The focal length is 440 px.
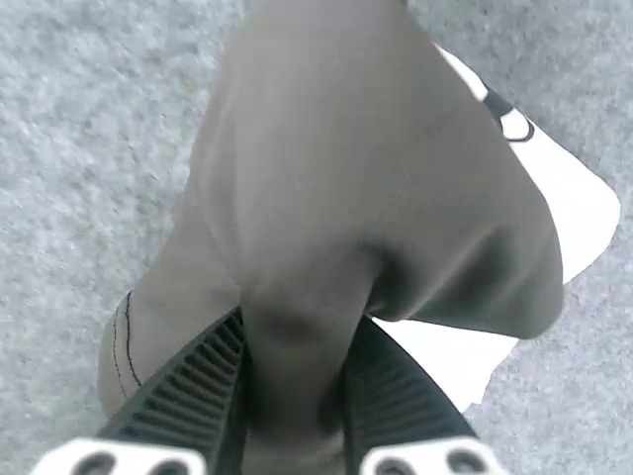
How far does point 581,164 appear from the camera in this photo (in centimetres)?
25.6

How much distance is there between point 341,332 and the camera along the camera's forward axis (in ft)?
0.36

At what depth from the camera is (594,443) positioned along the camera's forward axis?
1.029 ft

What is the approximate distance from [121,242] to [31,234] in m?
0.04

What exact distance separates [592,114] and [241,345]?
0.24 metres

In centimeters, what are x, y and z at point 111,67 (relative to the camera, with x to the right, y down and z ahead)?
(-10.2, -8.1, 21.2)

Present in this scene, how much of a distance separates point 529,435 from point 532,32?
9.98 inches

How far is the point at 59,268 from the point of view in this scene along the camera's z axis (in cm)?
23.1

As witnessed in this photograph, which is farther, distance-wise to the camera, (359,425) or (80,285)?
(80,285)

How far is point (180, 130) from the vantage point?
0.22 metres

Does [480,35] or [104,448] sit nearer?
[104,448]

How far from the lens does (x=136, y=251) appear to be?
0.771 ft

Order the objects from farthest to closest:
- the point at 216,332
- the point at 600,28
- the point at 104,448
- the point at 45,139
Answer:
the point at 600,28 → the point at 45,139 → the point at 216,332 → the point at 104,448

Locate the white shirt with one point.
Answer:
(584,203)

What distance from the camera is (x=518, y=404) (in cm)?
29.6

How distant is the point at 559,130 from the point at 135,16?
0.746 ft

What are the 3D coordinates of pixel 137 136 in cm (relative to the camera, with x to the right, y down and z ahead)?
(-9.3, -5.0, 22.1)

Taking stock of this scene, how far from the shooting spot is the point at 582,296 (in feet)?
0.92
